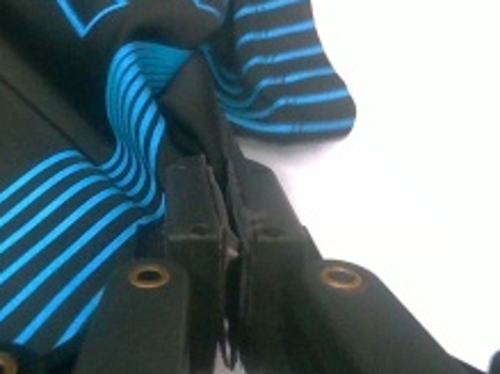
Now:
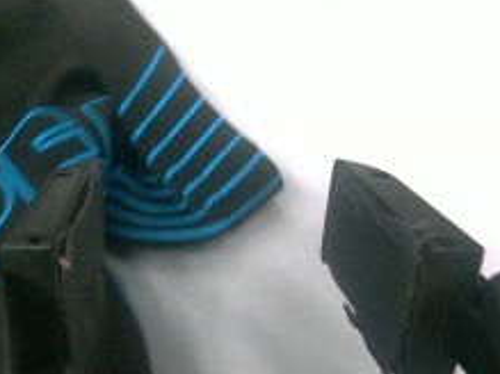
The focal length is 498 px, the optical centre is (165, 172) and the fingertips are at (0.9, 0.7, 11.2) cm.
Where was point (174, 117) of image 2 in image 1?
[282, 21]
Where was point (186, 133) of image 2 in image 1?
[285, 40]
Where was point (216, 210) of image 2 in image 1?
[284, 112]
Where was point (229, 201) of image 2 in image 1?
[299, 112]
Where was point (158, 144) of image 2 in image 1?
[255, 33]
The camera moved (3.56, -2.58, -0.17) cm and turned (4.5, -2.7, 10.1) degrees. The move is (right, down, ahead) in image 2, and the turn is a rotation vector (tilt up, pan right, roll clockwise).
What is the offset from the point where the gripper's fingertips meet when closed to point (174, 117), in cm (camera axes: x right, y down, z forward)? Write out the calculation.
In image 1: (282, 21)
Lens distortion: small
Without the rotation = (282, 21) rotated by (-4.5, 2.7, -10.1) degrees = (279, 41)
Disparity in x = 279 − 174 = 105 px
Pixels from centre = 279 − 165 = 114 px
Depth = (focal length × move right − pixels from centre × move ahead) ÷ disparity = (498 × 3.56 − 114 × (-0.17)) ÷ 105 = (1772.88 − (-19.38)) ÷ 105 = 1792.26 ÷ 105 = 17.1 cm
Right of the camera = (x − centre x) × depth ÷ focal length = (174 − 165) × 17.1 ÷ 498 = 0.3 cm
Down from the camera = (y − centre y) × depth ÷ focal length = (117 − 172) × 17.1 ÷ 498 = -1.9 cm
Offset = (right, down, depth) − fingertips = (0.3, -1.9, 17.1) − (0.9, 0.7, 11.2) = (-0.6, -2.6, 5.9) cm
Between the fingers? no
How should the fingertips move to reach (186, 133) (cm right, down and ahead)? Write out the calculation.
In image 1: (285, 40)
Lens distortion: small
Without the rotation = (285, 40) rotated by (-4.5, 2.7, -10.1) degrees = (286, 59)
Disparity in x = 286 − 186 = 100 px
Pixels from centre = 286 − 165 = 121 px
Depth = (focal length × move right − pixels from centre × move ahead) ÷ disparity = (498 × 3.56 − 121 × (-0.17)) ÷ 100 = (1772.88 − (-20.57)) ÷ 100 = 1793.45 ÷ 100 = 17.9 cm
Right of the camera = (x − centre x) × depth ÷ focal length = (186 − 165) × 17.9 ÷ 498 = 0.8 cm
Down from the camera = (y − centre y) × depth ÷ focal length = (133 − 172) × 17.9 ÷ 498 = -1.4 cm
Offset = (right, down, depth) − fingertips = (0.8, -1.4, 17.9) − (0.9, 0.7, 11.2) = (-0.1, -2.1, 6.7) cm
Between the fingers? no
